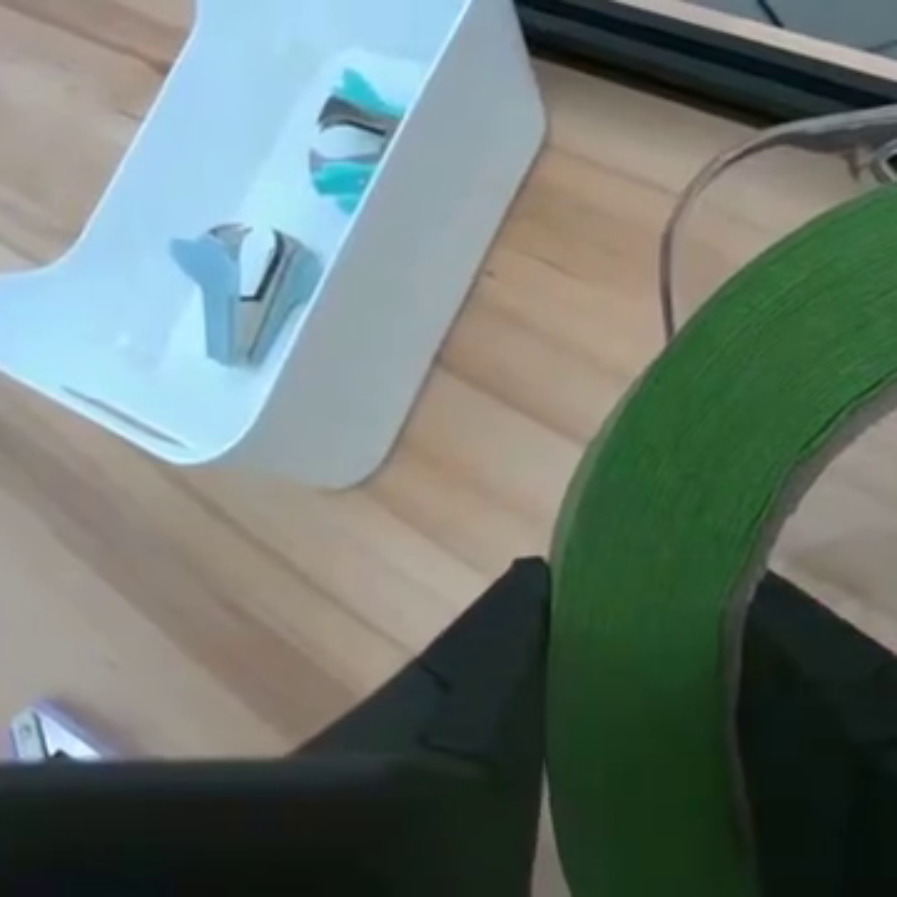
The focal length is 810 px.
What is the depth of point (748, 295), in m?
0.086
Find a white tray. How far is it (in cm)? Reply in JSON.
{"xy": [83, 325], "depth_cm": 30.6}
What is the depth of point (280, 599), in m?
0.306
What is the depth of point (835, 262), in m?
0.086
